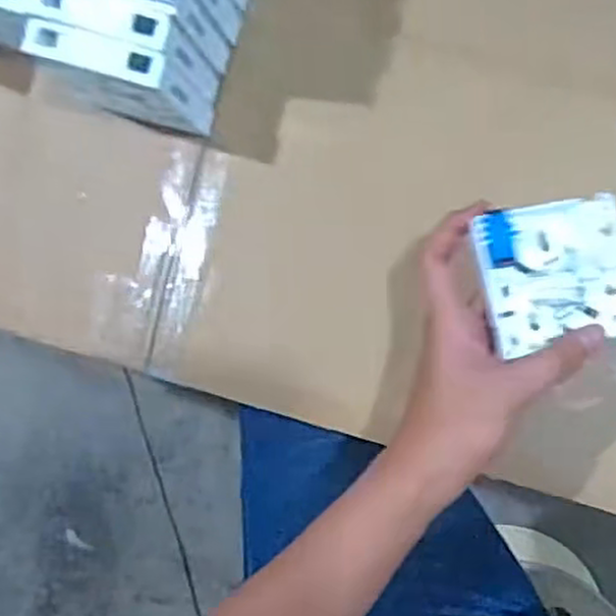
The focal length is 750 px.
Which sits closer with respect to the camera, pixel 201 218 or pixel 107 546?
pixel 201 218

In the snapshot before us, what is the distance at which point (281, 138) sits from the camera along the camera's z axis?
1.807 feet

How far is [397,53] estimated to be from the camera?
1.756ft

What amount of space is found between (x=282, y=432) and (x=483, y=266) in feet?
0.683

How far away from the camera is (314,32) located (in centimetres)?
55.3

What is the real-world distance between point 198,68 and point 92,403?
35.82 inches

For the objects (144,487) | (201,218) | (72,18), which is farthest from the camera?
(144,487)

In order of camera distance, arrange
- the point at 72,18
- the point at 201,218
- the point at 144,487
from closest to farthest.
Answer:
the point at 72,18
the point at 201,218
the point at 144,487

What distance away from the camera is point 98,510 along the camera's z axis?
1.343 meters

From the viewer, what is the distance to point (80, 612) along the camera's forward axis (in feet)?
4.404

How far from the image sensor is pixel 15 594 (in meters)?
1.342

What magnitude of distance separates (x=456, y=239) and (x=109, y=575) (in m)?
1.120

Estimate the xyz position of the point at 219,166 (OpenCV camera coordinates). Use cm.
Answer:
(-5.8, -9.3, 56.5)

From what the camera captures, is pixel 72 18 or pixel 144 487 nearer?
pixel 72 18

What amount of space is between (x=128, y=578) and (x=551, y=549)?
747 millimetres

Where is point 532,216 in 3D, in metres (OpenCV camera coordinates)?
(0.134, -0.051, 0.441)

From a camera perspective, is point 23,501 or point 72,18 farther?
point 23,501

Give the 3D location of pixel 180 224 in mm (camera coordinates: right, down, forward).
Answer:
(-85, -53, 562)

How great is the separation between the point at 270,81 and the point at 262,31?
0.036 metres

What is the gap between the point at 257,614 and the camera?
1.228ft

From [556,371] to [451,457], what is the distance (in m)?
0.078

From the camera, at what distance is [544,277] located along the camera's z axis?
43.5cm

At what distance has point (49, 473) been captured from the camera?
53.49 inches
